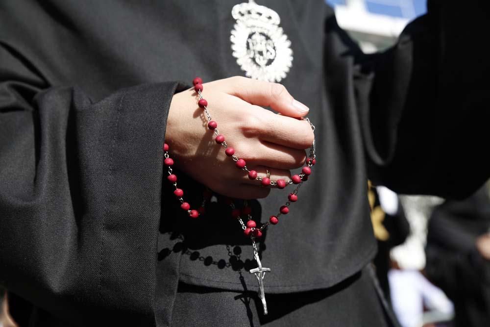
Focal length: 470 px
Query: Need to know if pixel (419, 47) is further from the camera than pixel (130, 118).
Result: Yep.
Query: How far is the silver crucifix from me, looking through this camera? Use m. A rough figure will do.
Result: 0.32
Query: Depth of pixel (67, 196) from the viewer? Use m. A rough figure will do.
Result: 0.31
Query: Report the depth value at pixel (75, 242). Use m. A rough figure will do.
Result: 0.31
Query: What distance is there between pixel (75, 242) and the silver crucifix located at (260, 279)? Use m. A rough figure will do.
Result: 0.12
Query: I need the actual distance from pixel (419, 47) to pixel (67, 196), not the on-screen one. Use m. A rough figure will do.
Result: 0.34
